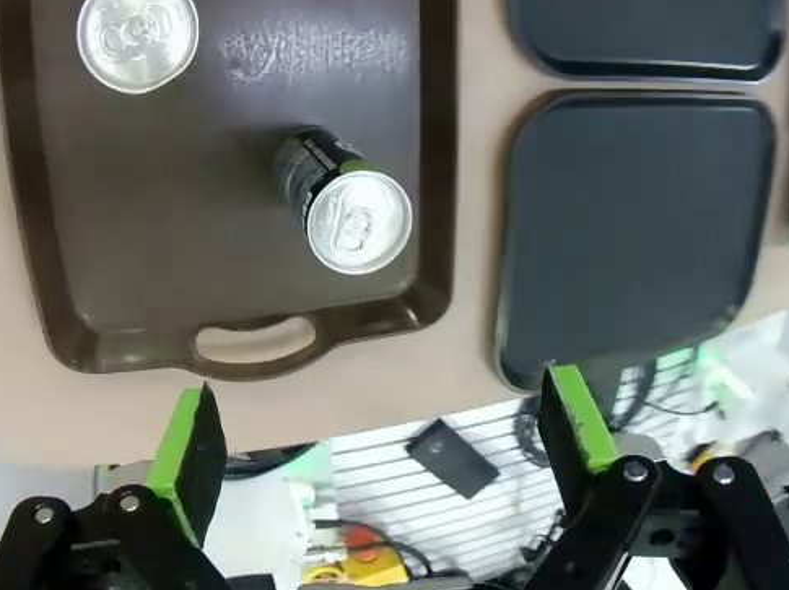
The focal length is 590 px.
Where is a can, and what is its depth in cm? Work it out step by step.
Location: (357, 212)
Opposite edges: (308, 241), (367, 164)
Size in the image = sqrt((367 - 308)^2 + (241 - 164)^2) = 97 px
Actual size ≈ 4.5 cm
Depth = focal length * actual size / size in the image = 590 * 4.5 / 97 = 27.4 cm
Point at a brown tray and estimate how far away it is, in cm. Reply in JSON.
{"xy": [161, 236], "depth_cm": 37.5}
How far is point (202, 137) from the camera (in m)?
0.363
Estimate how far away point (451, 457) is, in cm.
70.9
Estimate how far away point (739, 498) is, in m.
0.079
